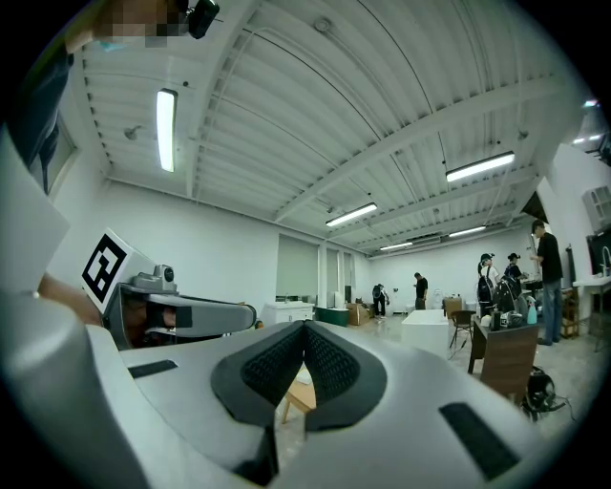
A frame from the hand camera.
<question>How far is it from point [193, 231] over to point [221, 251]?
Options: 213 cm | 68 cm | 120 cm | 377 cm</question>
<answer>68 cm</answer>
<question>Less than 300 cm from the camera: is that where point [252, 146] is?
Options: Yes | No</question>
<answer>Yes</answer>
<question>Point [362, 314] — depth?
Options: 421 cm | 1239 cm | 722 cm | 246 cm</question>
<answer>421 cm</answer>
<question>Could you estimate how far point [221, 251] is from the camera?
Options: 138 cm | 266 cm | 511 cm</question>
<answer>266 cm</answer>
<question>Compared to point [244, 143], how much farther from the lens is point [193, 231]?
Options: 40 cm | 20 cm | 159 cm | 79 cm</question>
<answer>79 cm</answer>
